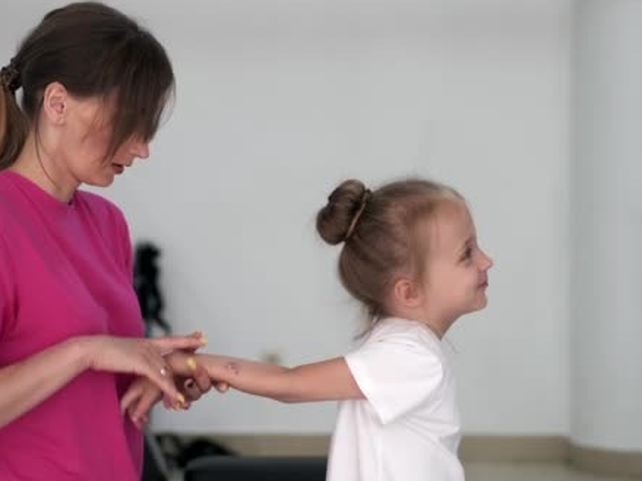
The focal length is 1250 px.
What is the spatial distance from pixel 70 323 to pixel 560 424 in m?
5.29

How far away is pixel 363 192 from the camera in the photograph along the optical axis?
2.19m

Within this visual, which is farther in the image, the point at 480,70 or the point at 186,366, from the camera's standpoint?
the point at 480,70

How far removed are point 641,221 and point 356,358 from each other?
14.5ft

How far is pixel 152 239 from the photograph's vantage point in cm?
655

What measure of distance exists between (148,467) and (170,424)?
4235 millimetres

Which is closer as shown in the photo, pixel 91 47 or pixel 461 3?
pixel 91 47

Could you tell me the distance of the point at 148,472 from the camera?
240 centimetres

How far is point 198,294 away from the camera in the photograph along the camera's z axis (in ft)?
21.6

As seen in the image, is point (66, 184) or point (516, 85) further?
point (516, 85)

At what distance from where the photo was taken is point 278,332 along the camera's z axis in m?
6.59

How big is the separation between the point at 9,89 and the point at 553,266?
5.14 metres

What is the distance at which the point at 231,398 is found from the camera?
6573 mm

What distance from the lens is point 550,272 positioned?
6573 mm

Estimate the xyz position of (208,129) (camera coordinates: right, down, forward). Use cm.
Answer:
(-59, -59, 656)

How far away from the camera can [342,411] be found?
210 centimetres

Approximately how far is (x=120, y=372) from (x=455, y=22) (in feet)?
16.8

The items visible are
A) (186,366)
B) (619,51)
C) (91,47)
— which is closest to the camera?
(91,47)

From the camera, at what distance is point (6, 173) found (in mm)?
1673

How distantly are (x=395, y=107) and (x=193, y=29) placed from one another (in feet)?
3.73

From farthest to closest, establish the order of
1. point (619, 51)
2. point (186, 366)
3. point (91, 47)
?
point (619, 51)
point (186, 366)
point (91, 47)

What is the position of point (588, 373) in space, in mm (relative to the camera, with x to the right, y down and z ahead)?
(1349, 671, 6355)

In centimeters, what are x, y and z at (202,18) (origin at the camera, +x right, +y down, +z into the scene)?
(-62, -117, 655)
